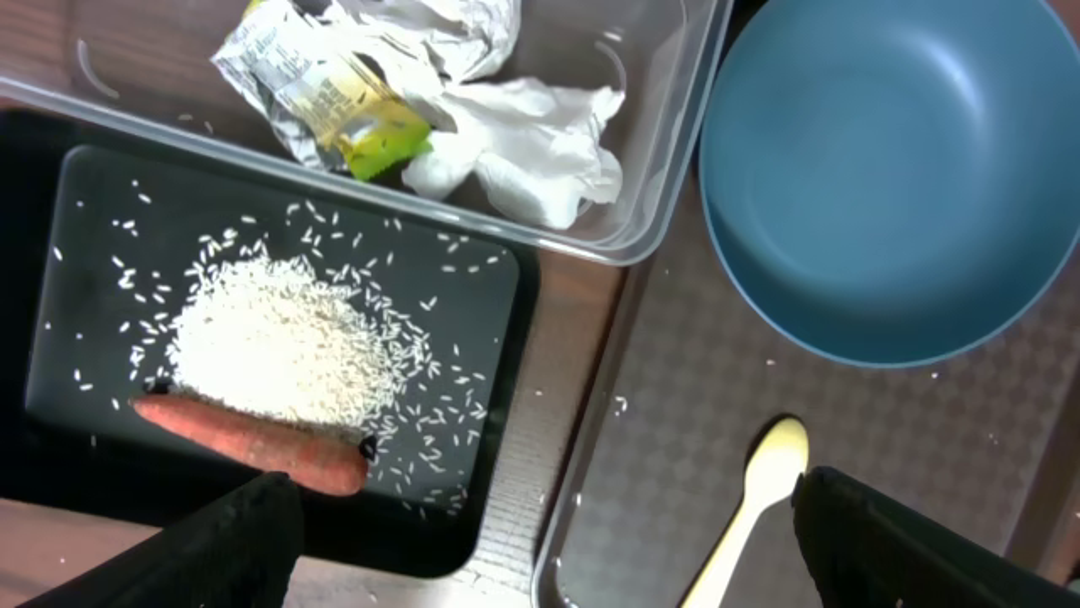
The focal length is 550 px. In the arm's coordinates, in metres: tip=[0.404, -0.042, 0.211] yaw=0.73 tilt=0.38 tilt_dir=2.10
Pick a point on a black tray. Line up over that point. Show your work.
Black tray: at (505, 338)
Spot straight below the gripper: (511, 332)
Error right in the image ≈ -0.003 m
Error up in the image ≈ -0.003 m
Image right, in the arm's axes = (cos(yaw), sin(yaw)) = (cos(0.73), sin(0.73)) = (0.745, 0.667)
Image up, in the arm's axes = (-sin(yaw), cos(yaw)) = (-0.667, 0.745)
Move = error right · image right + error up · image up = -0.003 · (0.745, 0.667) + (-0.003) · (-0.667, 0.745) = (0.000, -0.004) m
Target = tip + move = (0.404, -0.042) + (0.000, -0.004) = (0.404, -0.046) m
Distance to move = √(0.000² + (-0.004)²) = 0.004 m
Lined up before the move (within 0.02 m)? 0.004 < 0.02, so yes
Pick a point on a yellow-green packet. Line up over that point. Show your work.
Yellow-green packet: at (365, 125)
Spot straight below the gripper: (511, 332)
Error right in the image ≈ -0.072 m
Error up in the image ≈ 0.106 m
Image right, in the arm's axes = (cos(yaw), sin(yaw)) = (cos(0.73), sin(0.73)) = (0.745, 0.667)
Image up, in the arm's axes = (-sin(yaw), cos(yaw)) = (-0.667, 0.745)
Move = error right · image right + error up · image up = -0.072 · (0.745, 0.667) + 0.106 · (-0.667, 0.745) = (-0.124, 0.031) m
Target = tip + move = (0.404, -0.042) + (-0.124, 0.031) = (0.280, -0.011) m
Distance to move = √((-0.124)² + 0.031²) = 0.128 m
Lined up before the move (within 0.02 m)? 0.128 ≥ 0.02, so no
